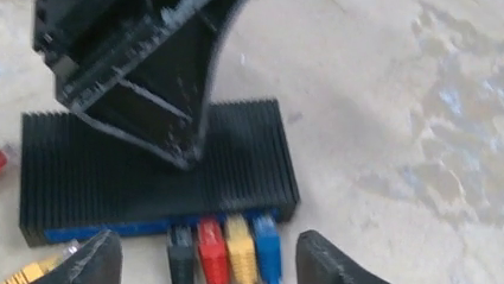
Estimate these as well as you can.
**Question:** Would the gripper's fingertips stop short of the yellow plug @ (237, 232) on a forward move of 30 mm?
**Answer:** yes

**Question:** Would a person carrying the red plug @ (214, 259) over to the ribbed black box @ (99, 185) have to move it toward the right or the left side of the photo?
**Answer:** left

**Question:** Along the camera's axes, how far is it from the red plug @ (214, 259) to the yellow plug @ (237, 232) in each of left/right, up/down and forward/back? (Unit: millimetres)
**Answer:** 12 mm right, 13 mm up and 7 mm forward

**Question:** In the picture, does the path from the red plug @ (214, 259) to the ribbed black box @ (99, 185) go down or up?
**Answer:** up

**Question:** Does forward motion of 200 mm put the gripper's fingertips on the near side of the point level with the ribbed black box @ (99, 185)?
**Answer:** no

